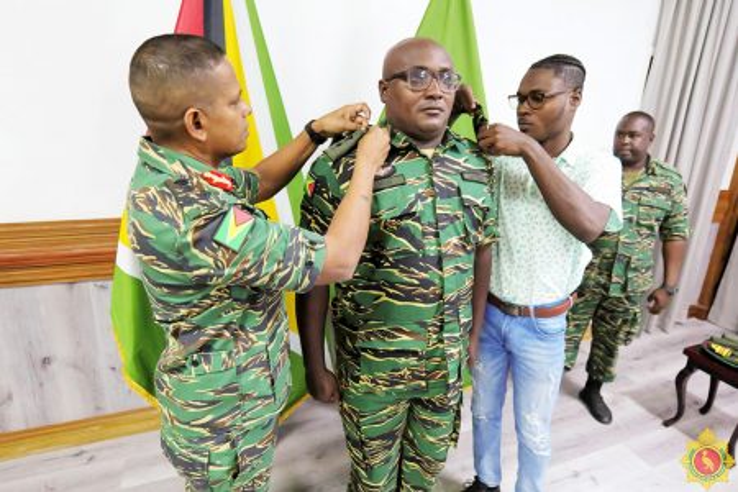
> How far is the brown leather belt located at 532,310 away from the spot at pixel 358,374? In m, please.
about 0.550m
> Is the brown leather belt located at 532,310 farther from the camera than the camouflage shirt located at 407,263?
yes
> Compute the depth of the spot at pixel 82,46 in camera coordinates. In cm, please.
about 177.2cm
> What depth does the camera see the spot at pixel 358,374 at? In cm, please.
about 142.1cm
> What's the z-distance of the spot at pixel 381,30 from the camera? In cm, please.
about 210.3cm
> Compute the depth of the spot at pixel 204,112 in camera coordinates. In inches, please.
about 41.1in
